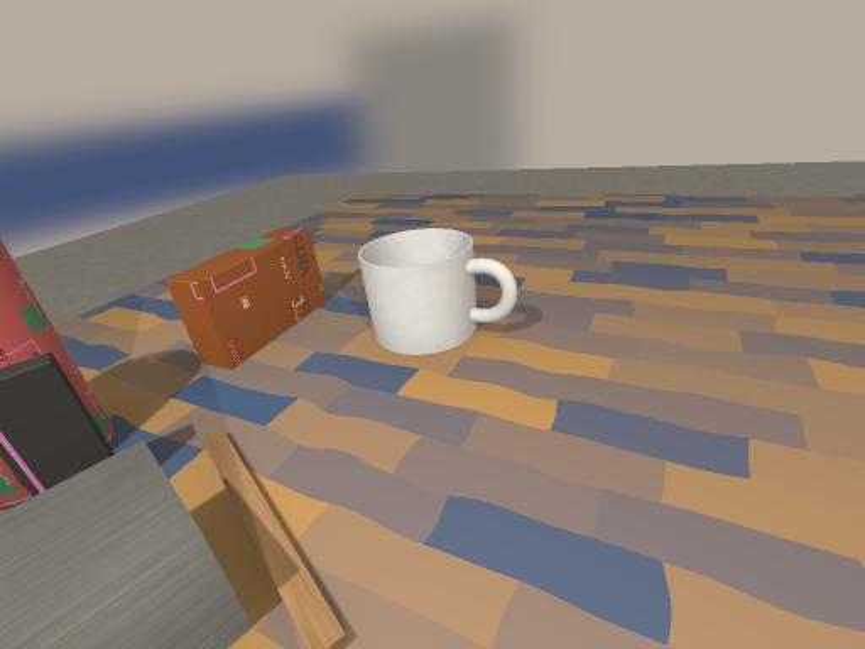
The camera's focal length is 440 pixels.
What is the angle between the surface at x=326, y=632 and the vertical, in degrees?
about 89°

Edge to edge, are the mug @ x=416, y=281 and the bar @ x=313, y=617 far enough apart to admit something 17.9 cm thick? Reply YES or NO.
NO

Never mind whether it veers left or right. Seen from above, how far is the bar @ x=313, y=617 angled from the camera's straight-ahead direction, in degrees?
about 36°

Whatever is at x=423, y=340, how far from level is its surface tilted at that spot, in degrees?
about 89°

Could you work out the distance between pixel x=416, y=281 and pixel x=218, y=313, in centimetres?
about 13.2 cm

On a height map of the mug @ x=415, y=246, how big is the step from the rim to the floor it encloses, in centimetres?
about 5.9 cm

